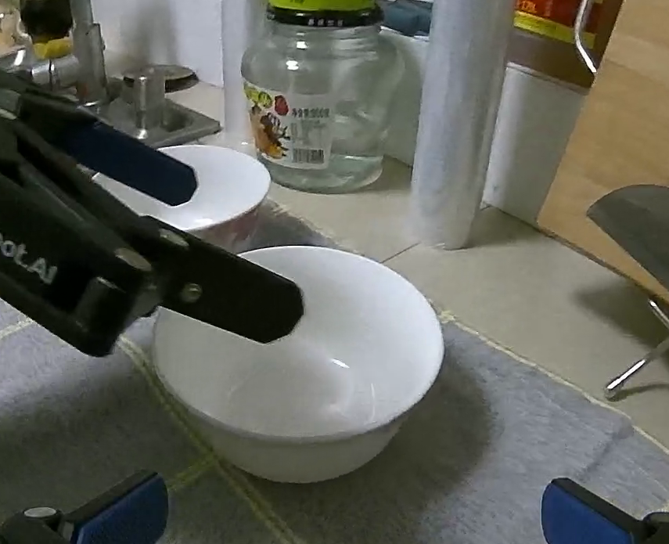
- Can you tell how far the spot at <244, 150> is from the camera?
- 478 mm
- How far is the spot at <408, 109> from where the picture was taken?
- 438 mm
- Can you estimate how far the smaller bowl @ <221, 190> is from the larger bowl @ <299, 371>?
- 137 mm
- Seen from the camera, which is farther off, the smaller bowl @ <221, 190> or the larger bowl @ <299, 371>?
- the smaller bowl
- What's the distance from my viewpoint to the spot at <80, 26>?
- 557 mm
- How far from the camera would you say the spot at <336, 54> is?
- 366 mm
- Is the spot at <420, 490> nearer the camera than the spot at <231, 351> is? Reply YES or NO.
- YES
